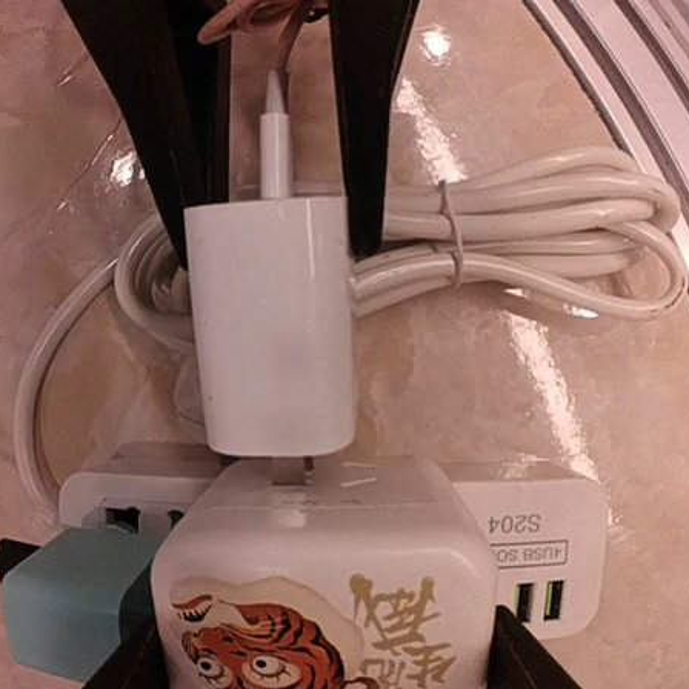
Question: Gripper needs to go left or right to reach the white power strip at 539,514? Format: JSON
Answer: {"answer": "right"}

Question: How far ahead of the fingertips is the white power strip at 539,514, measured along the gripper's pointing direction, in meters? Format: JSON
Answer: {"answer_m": 0.042}

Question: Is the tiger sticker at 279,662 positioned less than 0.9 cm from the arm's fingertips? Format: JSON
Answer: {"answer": false}

